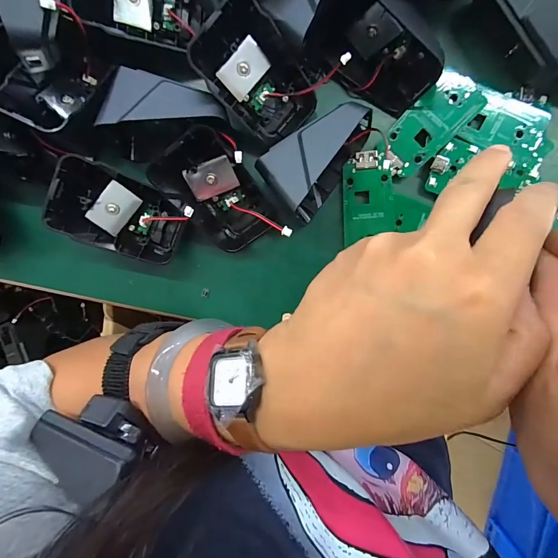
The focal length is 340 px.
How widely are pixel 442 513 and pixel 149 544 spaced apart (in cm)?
19.9

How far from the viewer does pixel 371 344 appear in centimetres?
11.4

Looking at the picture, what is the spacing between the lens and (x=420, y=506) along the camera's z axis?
0.741 feet

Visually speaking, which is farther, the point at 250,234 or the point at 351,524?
the point at 250,234

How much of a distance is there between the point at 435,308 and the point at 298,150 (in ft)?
0.373

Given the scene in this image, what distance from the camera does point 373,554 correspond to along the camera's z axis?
16.2cm

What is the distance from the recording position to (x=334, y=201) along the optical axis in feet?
0.701

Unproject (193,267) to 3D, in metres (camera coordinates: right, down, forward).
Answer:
(-0.056, -0.008, 0.225)

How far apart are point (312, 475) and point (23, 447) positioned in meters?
0.144

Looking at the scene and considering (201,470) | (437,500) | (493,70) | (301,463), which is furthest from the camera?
(437,500)

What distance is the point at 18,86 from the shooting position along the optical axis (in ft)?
0.613

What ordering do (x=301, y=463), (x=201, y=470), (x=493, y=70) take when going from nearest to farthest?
(x=201, y=470)
(x=301, y=463)
(x=493, y=70)

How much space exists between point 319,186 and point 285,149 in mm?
39

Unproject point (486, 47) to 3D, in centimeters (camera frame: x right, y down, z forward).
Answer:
(12.6, -14.1, 19.8)

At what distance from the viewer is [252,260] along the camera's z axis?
0.221m

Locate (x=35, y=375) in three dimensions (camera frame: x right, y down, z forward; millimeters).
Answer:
(-139, 55, 200)

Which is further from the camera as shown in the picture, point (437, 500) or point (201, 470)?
point (437, 500)

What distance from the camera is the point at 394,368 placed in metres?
0.112

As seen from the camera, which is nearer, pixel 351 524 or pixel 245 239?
pixel 351 524

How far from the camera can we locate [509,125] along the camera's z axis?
191 millimetres

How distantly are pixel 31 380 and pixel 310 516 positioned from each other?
0.168 meters

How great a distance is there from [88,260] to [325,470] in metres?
0.200

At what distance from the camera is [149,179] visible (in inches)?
7.26
